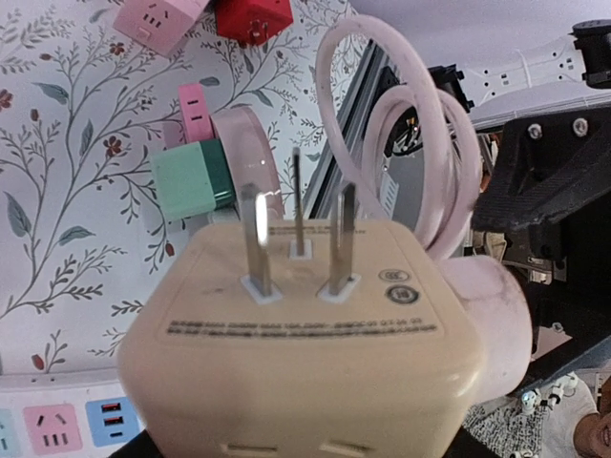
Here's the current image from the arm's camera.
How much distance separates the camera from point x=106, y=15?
20.4 cm.

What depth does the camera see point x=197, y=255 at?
6.4 cm.

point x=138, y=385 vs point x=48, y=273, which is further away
Point x=48, y=273.

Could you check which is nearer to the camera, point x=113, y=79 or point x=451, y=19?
Point x=113, y=79.

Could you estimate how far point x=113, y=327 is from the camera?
19.7 cm.

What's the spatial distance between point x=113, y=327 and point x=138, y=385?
20.1 cm.

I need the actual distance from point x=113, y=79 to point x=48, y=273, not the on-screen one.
15.5 cm.

